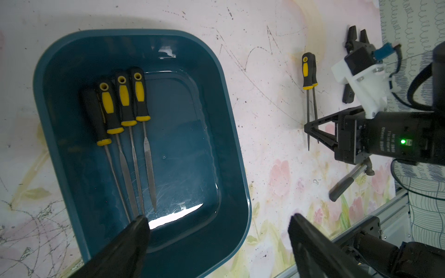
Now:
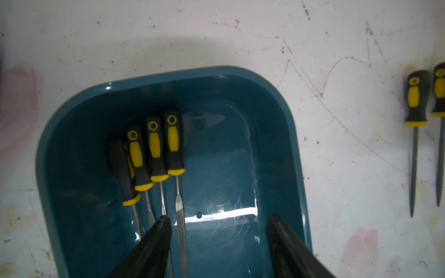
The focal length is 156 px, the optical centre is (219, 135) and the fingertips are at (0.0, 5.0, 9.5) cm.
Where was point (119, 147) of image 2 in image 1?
[92, 96]
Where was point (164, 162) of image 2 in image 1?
[132, 110]
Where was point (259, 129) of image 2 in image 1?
[203, 86]
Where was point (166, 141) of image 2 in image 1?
[133, 93]
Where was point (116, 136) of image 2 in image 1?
[89, 87]
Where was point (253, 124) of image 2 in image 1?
[200, 84]
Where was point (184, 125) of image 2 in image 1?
[146, 85]
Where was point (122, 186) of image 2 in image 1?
[97, 131]
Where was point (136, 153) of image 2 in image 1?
[108, 101]
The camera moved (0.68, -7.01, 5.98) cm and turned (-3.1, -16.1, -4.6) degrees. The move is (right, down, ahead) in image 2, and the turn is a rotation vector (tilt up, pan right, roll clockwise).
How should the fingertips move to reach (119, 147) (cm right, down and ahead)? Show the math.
Match in image 1: (92, 96)
Lens distortion: small
Corrected for the turn = (92, 96) rotated by (3.1, 16.1, 4.6) degrees = (154, 87)
Disparity in y = 87 - 147 = -60 px
Pixels from centre = 87 - 135 = -48 px
Depth = (focal length · move down - pixels from centre · move ahead) / disparity = (156 · (-7.01) - (-48) · 5.98) / (-60) = (-1093.56 - (-287.04)) / (-60) = -806.52 / (-60) = 13.4 cm
Right of the camera = (x - centre x) · depth / focal length = (119 - 219) · 13.4 / 156 = -8.6 cm
Down from the camera = (y - centre y) · depth / focal length = (147 - 135) · 13.4 / 156 = 1.0 cm
Offset = (right, down, depth) - fingertips = (-8.6, 1.0, 13.4) - (0.0, 5.0, 9.5) = (-8.6, -4.0, 3.9) cm
Would the fingertips close on that exact spot? no
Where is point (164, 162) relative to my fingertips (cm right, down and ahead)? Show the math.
Match in image 1: (132, 110)
Lens distortion: small
Corrected for the turn = (132, 110) rotated by (3.1, 16.1, 4.6) degrees = (185, 100)
Disparity in y = 100 - 162 = -62 px
Pixels from centre = 100 - 135 = -35 px
Depth = (focal length · move down - pixels from centre · move ahead) / disparity = (156 · (-7.01) - (-35) · 5.98) / (-62) = (-1093.56 - (-209.3)) / (-62) = -884.26 / (-62) = 14.3 cm
Right of the camera ≈ -5.0 cm
Down from the camera ≈ 2.3 cm
Offset = (right, down, depth) - fingertips = (-5.0, 2.3, 14.3) - (0.0, 5.0, 9.5) = (-5.0, -2.7, 4.8) cm
Would the fingertips close on that exact spot? no
